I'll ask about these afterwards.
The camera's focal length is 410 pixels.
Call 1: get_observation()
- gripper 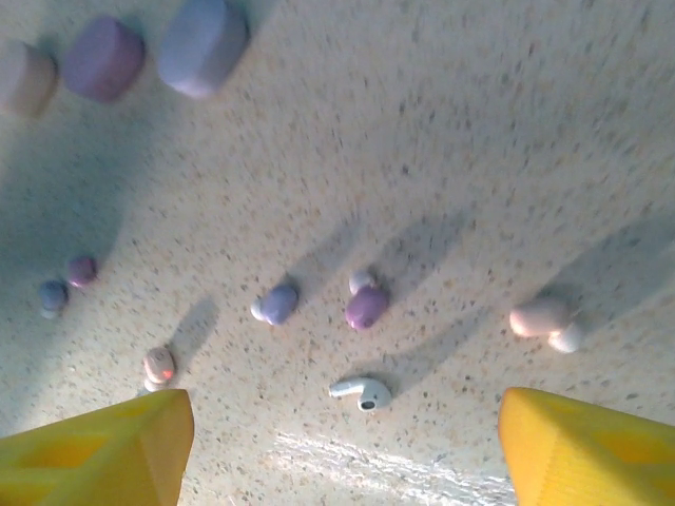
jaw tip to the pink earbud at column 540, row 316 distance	10.6 centimeters
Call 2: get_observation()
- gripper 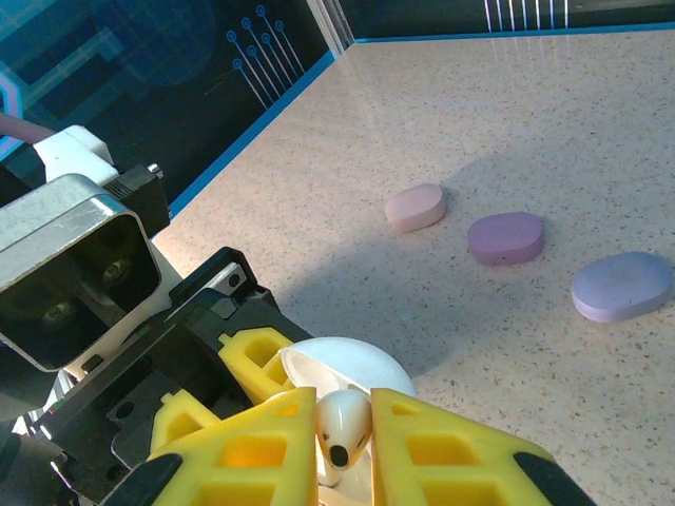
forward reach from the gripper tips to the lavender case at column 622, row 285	16.8 centimeters
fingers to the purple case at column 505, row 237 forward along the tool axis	24.3 centimeters
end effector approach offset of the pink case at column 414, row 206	31.5 centimeters
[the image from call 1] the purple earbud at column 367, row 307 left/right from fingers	1.1 centimeters right
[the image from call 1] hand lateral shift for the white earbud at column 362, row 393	0.9 centimeters right
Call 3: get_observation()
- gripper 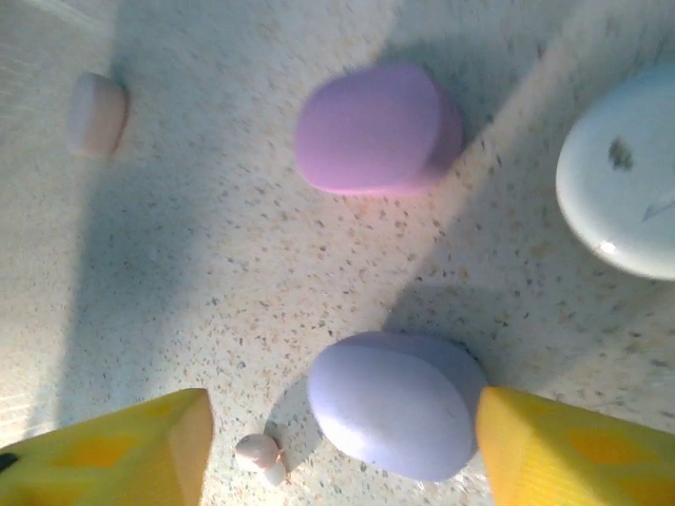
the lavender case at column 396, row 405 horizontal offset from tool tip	1.5 centimeters right
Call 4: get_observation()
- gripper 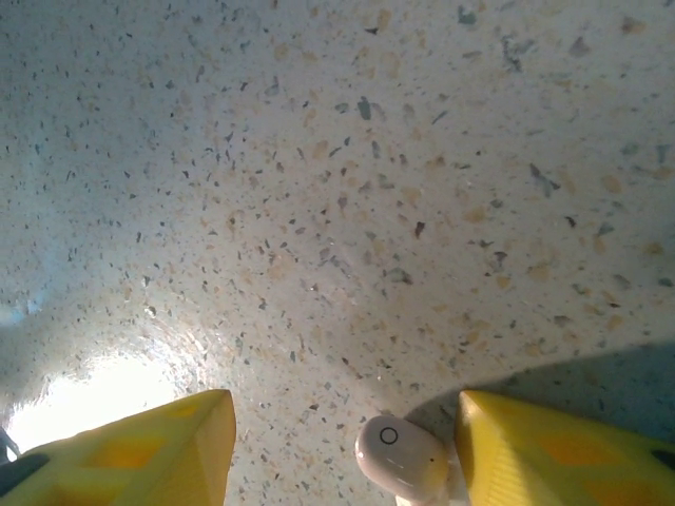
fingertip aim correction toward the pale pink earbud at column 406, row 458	1.3 centimeters right, 0.7 centimeters down
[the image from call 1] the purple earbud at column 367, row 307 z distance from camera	19.0 centimeters
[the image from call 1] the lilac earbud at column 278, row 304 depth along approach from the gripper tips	11.0 centimeters
